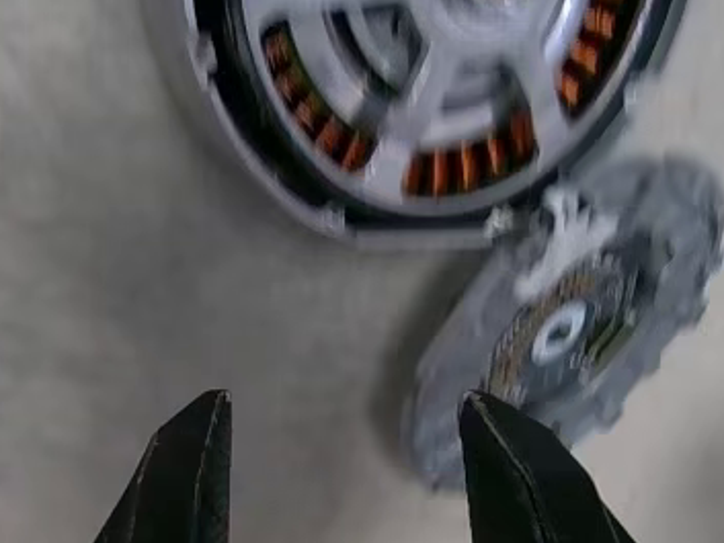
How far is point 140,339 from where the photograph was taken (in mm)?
125

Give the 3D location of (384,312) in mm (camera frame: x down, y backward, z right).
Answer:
(8, -152, 4)

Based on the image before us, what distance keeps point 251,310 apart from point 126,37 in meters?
0.05

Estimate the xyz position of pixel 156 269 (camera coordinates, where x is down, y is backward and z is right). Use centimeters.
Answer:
(0.0, -12.3, -3.2)

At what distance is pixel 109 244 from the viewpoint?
11.7 cm

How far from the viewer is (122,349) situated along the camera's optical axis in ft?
0.41

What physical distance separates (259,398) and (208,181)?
0.140ft

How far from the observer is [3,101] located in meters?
0.10

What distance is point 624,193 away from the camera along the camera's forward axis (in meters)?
0.16

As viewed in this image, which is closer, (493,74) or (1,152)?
(1,152)

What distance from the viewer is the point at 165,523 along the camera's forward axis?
0.07 meters

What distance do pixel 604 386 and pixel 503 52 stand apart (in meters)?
0.09

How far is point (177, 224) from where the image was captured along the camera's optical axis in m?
0.12

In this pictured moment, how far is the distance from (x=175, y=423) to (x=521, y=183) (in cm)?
8.3

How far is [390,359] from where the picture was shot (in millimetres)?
157

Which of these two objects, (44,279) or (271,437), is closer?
(44,279)

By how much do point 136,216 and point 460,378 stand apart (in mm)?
71

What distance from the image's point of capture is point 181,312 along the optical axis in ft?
0.42

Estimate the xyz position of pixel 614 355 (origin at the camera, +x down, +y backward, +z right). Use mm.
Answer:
(18, -182, 54)

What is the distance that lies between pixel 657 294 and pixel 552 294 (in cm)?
3.1
